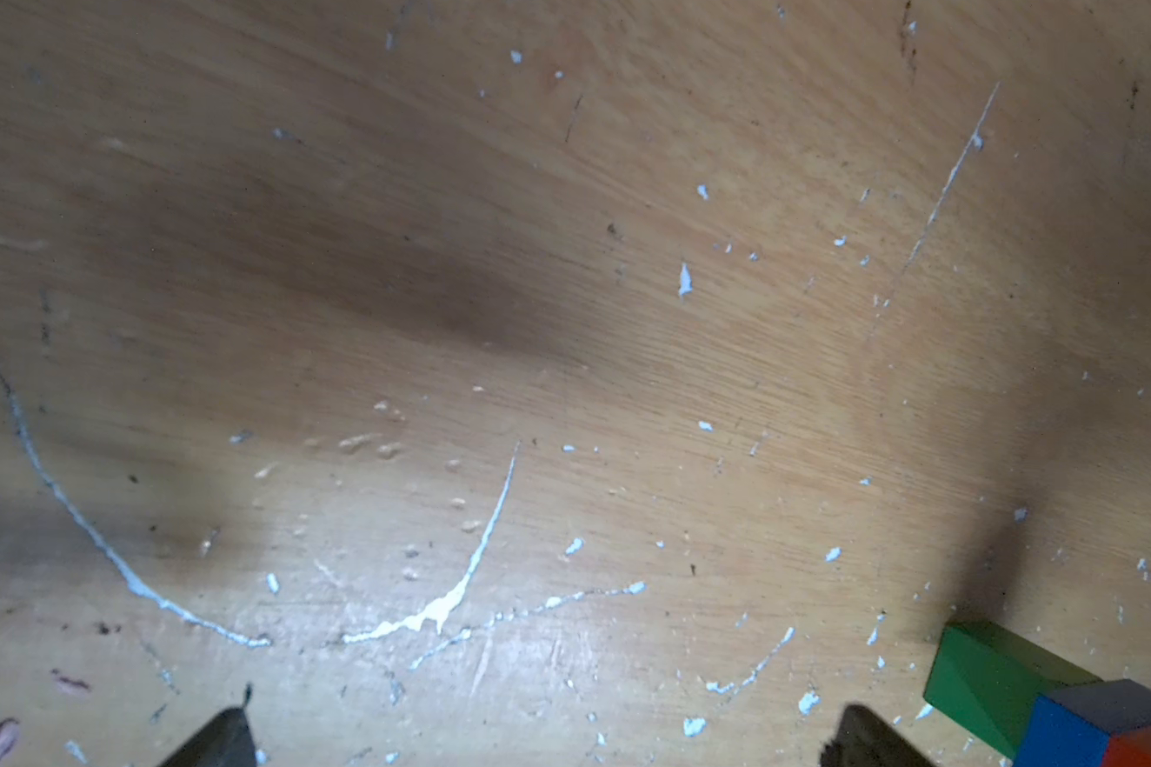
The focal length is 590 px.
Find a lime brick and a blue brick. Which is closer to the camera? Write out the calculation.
Lime brick: at (994, 670), depth ≈ 21.4 cm
Blue brick: at (1081, 714), depth ≈ 18.4 cm
Comparison: 18.4 < 21.4
Answer: blue brick
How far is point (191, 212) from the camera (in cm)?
10.8
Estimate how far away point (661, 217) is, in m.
0.146
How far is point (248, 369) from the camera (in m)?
0.117
